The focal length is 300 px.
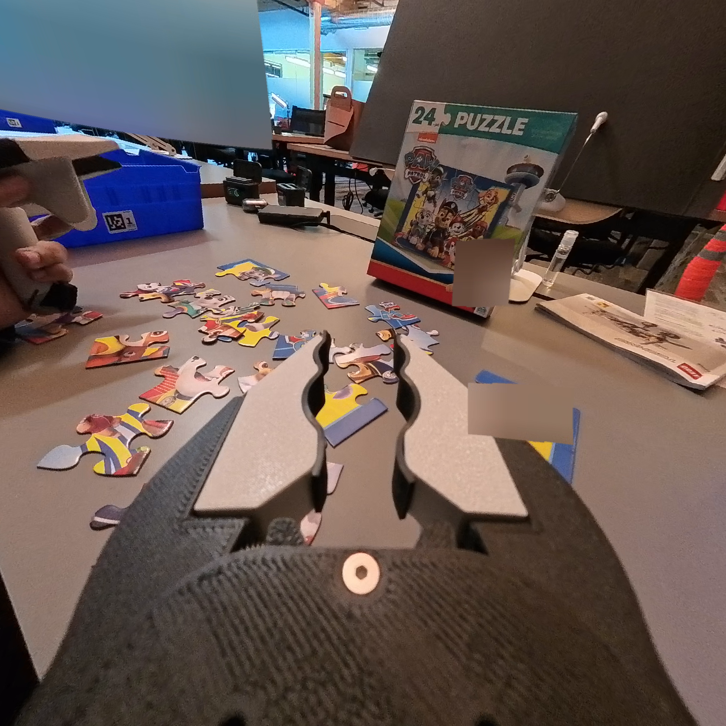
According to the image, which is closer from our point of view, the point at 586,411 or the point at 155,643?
the point at 155,643

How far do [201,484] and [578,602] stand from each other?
7.4cm

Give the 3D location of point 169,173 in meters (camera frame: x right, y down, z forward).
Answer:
(-0.308, -0.302, 0.486)

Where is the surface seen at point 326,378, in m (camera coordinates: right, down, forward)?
(-0.033, 0.014, 0.275)

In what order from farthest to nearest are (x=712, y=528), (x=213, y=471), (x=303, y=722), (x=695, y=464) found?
(x=695, y=464)
(x=712, y=528)
(x=213, y=471)
(x=303, y=722)

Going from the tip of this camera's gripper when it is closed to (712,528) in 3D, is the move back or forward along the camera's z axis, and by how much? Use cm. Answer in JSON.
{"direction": "forward", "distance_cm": 4.3}

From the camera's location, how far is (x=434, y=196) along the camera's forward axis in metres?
0.381

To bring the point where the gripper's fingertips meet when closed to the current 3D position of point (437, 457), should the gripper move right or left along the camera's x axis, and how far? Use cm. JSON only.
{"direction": "right", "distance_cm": 1.8}

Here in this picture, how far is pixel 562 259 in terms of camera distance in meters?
0.494

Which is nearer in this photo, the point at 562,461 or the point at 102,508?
the point at 102,508

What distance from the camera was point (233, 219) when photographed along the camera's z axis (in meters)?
0.646

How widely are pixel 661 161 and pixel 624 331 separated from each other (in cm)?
18.9

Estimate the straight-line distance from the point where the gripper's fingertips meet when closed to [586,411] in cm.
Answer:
24.1

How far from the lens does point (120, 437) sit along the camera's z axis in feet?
0.668

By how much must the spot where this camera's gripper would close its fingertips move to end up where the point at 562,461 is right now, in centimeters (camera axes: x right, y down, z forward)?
(14.8, 8.8, 7.3)

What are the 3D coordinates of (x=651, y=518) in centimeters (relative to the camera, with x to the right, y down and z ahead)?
(18.6, 10.0, 19.6)

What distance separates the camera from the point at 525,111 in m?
0.315

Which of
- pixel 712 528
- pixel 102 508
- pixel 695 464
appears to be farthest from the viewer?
pixel 695 464

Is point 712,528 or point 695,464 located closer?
point 712,528

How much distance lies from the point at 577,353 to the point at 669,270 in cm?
211.7

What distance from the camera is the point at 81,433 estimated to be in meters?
0.204

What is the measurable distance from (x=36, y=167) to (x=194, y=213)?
0.332m

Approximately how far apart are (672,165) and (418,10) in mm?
402

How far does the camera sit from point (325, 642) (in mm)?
43

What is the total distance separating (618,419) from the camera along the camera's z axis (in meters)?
0.269

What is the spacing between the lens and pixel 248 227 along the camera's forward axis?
0.613m

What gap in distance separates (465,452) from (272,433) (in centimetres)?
5.0
